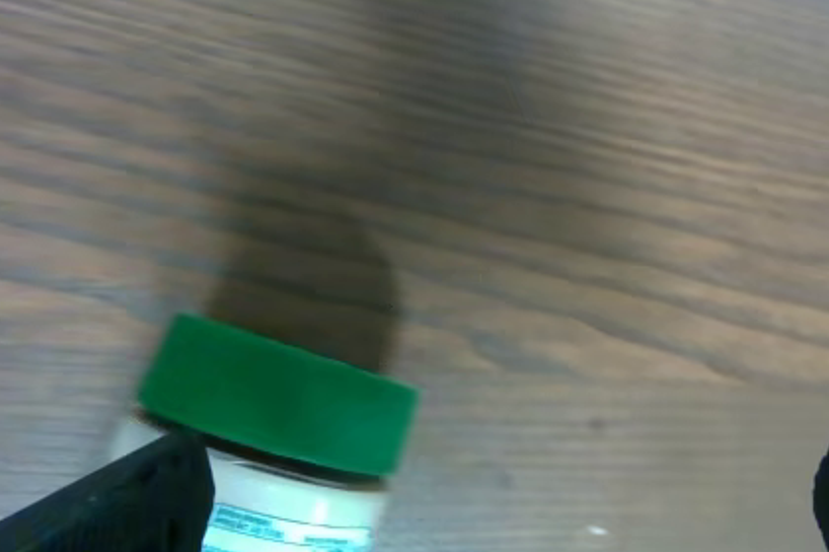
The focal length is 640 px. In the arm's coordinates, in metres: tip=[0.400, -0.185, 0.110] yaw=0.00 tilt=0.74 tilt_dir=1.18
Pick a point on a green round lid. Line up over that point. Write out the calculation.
Green round lid: pixel (239, 387)
Where the gripper would land: (416, 436)
Gap right in the picture ≈ -0.040 m
Gap up in the picture ≈ 0.011 m
Picture right, in the arm's axes = (cos(yaw), sin(yaw)) = (cos(0.00), sin(0.00)) = (1.000, 0.000)
Picture up, in the arm's axes = (-sin(yaw), cos(yaw)) = (0.000, 1.000)
Move = gap right × picture right + gap up × picture up = -0.040 × (1.000, 0.000) + 0.011 × (0.000, 1.000) = (-0.040, 0.011) m
Target = tip + move = (0.400, -0.185) + (-0.040, 0.011) = (0.360, -0.174) m
Distance to move = √((-0.040)² + 0.011²) = 0.041 m
Lined up to begin with (within 0.02 m)? 0.041 ≥ 0.02, so no
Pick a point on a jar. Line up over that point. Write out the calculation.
Jar: pixel (301, 418)
Where the gripper would land: (416, 436)
Gap right in the picture ≈ -0.027 m
Gap up in the picture ≈ 0.004 m
Picture right, in the arm's axes = (cos(yaw), sin(yaw)) = (cos(0.00), sin(0.00)) = (1.000, 0.000)
Picture up, in the arm's axes = (-sin(yaw), cos(yaw)) = (0.000, 1.000)
Move = gap right × picture right + gap up × picture up = -0.027 × (1.000, 0.000) + 0.004 × (0.000, 1.000) = (-0.027, 0.004) m
Target = tip + move = (0.400, -0.185) + (-0.027, 0.004) = (0.373, -0.181) m
Distance to move = √((-0.027)² + 0.004²) = 0.027 m
Lined up to begin with (within 0.02 m)? 0.027 ≥ 0.02, so no
